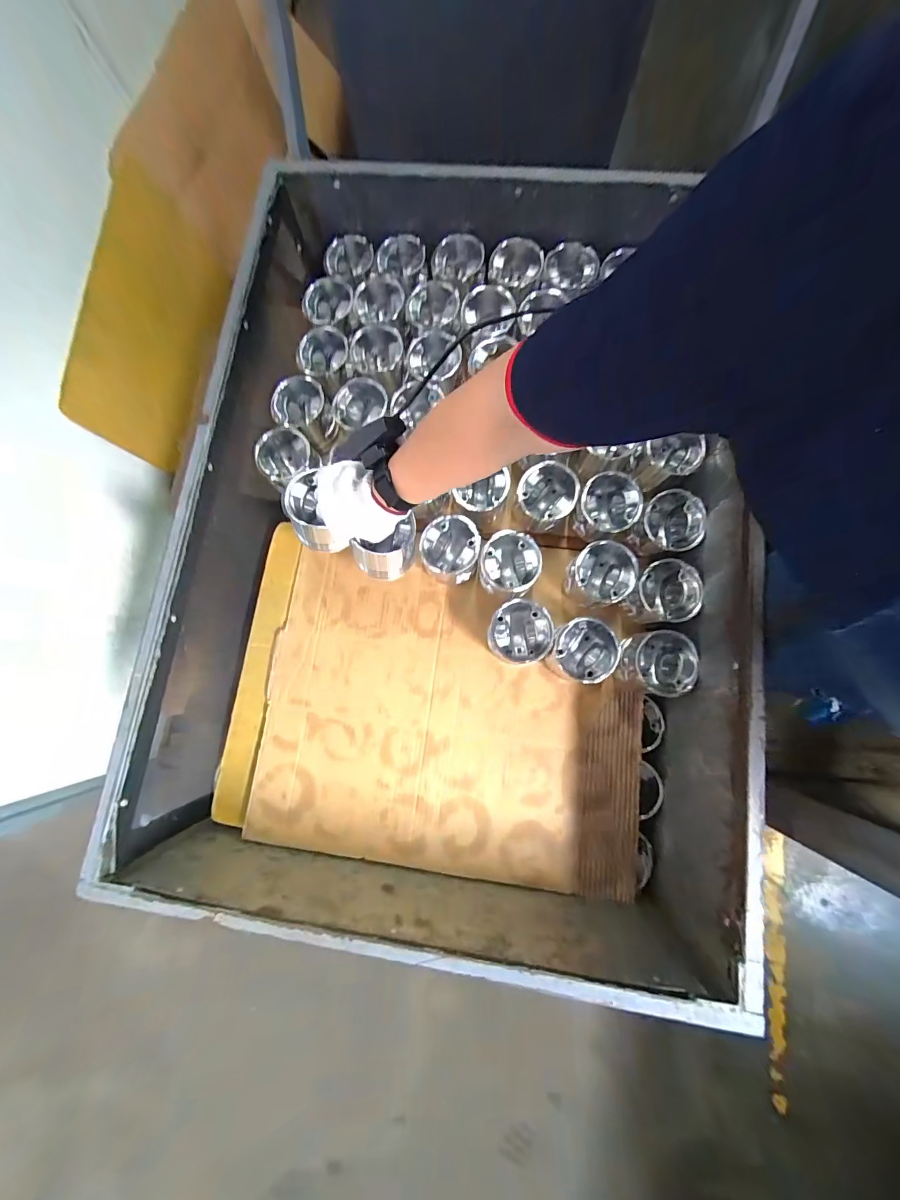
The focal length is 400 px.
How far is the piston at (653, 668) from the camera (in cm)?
61.2
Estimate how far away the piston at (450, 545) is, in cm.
65.2
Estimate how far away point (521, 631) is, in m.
0.585
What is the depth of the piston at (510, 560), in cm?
64.4
